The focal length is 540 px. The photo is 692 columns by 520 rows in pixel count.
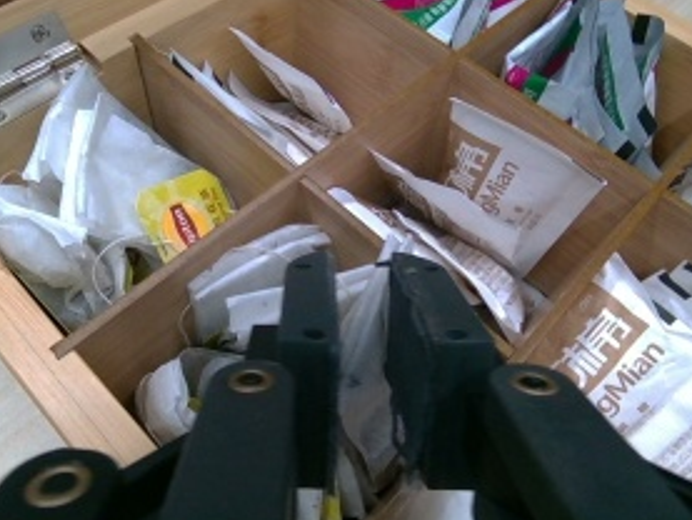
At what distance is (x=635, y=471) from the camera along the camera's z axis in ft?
0.18

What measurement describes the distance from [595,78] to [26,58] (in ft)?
0.55

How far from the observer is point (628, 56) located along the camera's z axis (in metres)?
0.17

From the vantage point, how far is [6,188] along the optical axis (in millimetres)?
134

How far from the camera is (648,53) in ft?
0.63

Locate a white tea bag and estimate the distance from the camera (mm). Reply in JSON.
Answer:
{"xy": [363, 348], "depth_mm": 103}

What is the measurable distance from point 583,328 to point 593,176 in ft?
0.14

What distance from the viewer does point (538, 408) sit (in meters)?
0.07

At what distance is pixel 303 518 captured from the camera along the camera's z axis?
99 millimetres

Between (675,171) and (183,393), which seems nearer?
(183,393)

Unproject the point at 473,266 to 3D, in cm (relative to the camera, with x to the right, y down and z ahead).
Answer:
(3.8, 0.2, 16.3)

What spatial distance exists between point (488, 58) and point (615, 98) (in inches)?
1.60

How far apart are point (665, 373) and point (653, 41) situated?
0.12 metres

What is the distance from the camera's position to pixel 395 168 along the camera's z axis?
0.16 meters

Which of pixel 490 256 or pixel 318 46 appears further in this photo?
pixel 318 46

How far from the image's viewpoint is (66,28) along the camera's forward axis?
15.5 cm

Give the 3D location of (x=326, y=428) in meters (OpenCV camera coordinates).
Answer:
(-0.003, 0.024, 0.078)

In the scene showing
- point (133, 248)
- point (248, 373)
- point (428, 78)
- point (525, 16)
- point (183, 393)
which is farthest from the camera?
point (525, 16)
